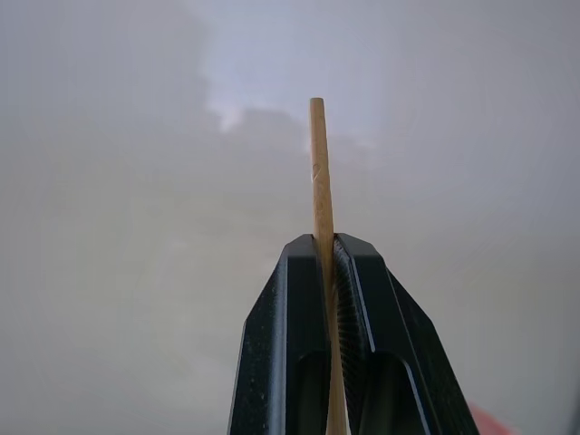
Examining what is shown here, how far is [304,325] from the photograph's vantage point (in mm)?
62

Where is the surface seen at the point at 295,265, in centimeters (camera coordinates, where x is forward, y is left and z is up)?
(7.4, -0.1, -1.0)

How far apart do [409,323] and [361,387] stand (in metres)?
0.01

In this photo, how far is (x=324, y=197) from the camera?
0.11 m

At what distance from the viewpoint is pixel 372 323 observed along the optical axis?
63 mm

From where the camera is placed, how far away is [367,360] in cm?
6.1

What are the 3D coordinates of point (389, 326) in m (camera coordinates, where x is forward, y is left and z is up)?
(0.063, -0.018, -0.019)

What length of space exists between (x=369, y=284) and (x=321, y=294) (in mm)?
10

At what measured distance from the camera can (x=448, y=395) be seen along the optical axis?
0.188 ft

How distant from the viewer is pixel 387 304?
67 mm

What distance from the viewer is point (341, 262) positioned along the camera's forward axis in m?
0.08

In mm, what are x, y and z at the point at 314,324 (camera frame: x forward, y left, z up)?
(62, -4, -18)

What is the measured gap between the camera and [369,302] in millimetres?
67

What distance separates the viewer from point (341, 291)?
0.08 meters
